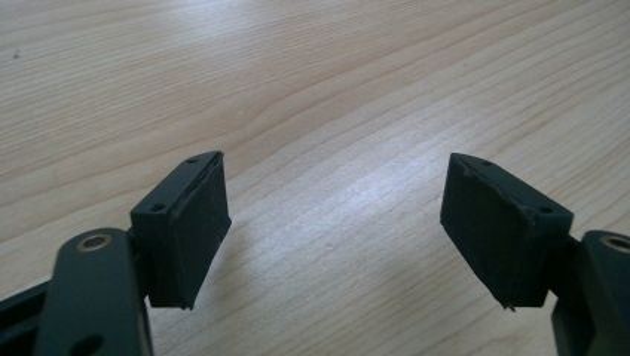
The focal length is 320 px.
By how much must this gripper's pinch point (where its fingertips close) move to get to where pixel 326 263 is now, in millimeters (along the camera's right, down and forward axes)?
(-6, 29, 6)

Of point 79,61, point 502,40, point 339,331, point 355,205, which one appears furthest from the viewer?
point 502,40

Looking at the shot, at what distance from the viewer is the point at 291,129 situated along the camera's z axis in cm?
14.4

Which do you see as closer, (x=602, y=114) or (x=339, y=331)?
(x=339, y=331)

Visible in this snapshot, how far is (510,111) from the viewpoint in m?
0.158

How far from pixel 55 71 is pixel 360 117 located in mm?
144

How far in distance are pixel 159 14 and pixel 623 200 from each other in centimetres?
24.1

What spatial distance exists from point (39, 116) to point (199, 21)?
0.088m

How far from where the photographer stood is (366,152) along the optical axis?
14.1 cm

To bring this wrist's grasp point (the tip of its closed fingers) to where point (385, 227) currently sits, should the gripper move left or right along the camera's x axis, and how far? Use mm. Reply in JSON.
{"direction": "right", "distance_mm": 18}

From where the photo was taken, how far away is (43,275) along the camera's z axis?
0.358ft

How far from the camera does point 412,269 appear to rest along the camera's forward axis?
11.9 centimetres

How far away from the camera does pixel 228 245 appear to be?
11.8 cm

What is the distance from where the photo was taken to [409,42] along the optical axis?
177mm

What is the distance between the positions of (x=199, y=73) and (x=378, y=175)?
9.8 cm

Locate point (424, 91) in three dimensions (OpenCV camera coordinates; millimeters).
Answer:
(54, -43, 160)

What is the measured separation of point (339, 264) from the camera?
0.387 feet

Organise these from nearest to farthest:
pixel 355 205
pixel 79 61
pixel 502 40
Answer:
1. pixel 355 205
2. pixel 79 61
3. pixel 502 40

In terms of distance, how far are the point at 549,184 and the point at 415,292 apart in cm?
8.1

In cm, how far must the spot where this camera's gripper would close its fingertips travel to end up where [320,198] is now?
2.1

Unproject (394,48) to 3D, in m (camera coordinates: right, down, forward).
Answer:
(0.043, -0.070, 0.173)

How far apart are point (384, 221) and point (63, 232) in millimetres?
119

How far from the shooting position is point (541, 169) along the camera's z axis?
143 mm

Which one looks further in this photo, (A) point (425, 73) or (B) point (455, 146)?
(A) point (425, 73)

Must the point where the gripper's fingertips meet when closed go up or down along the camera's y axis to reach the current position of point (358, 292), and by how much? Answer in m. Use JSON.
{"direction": "down", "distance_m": 0.039}

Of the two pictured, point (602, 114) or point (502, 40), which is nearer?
point (602, 114)

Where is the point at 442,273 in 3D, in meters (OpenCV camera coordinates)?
(0.047, 0.035, 0.119)
